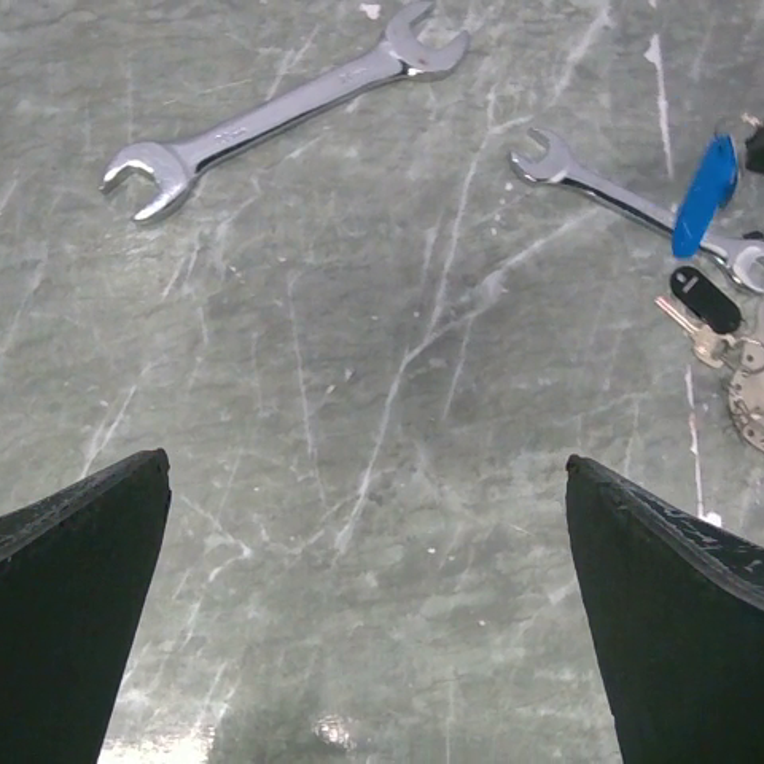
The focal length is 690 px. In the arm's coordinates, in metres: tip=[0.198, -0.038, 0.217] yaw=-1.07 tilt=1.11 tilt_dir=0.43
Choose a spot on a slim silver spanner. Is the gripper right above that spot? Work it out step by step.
Slim silver spanner: at (401, 59)
Where the gripper would land: (326, 508)
Offset right in the picture ≈ 0.035 m
Offset up in the picture ≈ 0.257 m
Picture right, in the arm's axes = (cos(yaw), sin(yaw)) = (cos(-1.07), sin(-1.07)) = (0.480, -0.877)
Picture up, in the arm's axes = (-sin(yaw), cos(yaw)) = (0.877, 0.480)
Move = offset right × picture right + offset up × picture up = 0.035 × (0.480, -0.877) + 0.257 × (0.877, 0.480) = (0.242, 0.093) m
Target = tip + move = (0.198, -0.038) + (0.242, 0.093) = (0.440, 0.055) m
Length of the move = √(0.242² + 0.093²) = 0.259 m
Lined up (within 0.02 m)? 0.259 ≥ 0.02, so no
